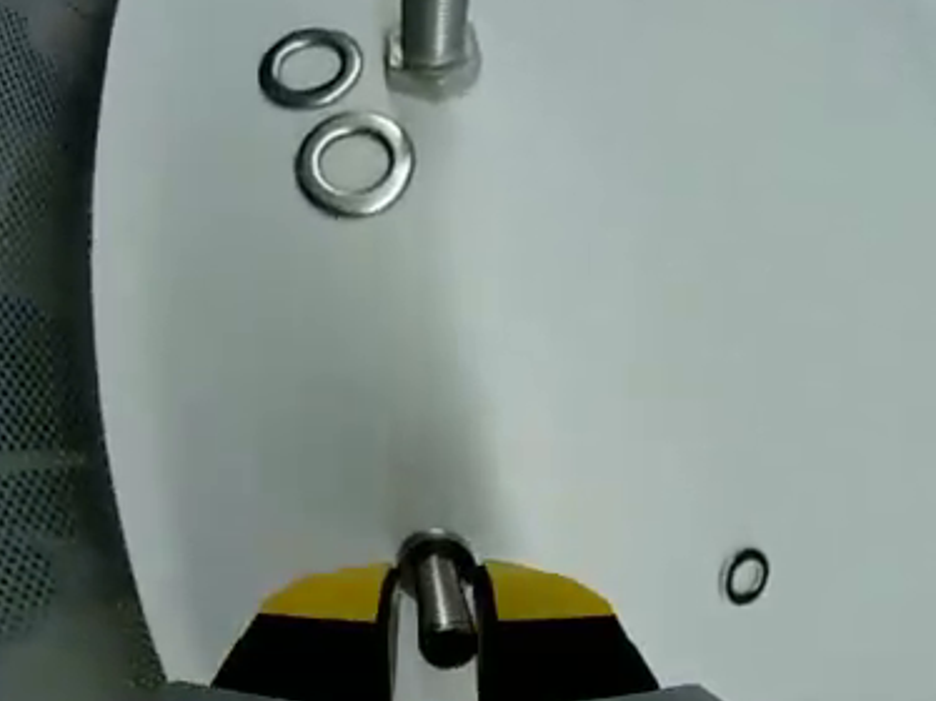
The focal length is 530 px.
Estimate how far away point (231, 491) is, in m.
0.139
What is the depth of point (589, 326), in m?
0.149
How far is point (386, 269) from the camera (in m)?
0.152
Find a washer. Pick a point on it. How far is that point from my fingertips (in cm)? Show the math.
Where the fingertips would meet: pixel (458, 547), depth: about 12.8 cm
Washer: pixel (336, 201), depth: about 15.4 cm
Ahead = object depth - fingertip depth = 15.4 - 12.8 = 2.6 cm
Right of the fingertips: about -3.4 cm
Down from the fingertips: about -9.4 cm
Distance = sqrt(ahead^2 + right^2 + down^2) = sqrt(2.6^2 + (-3.4)^2 + (-9.4)^2) = 10.3 cm
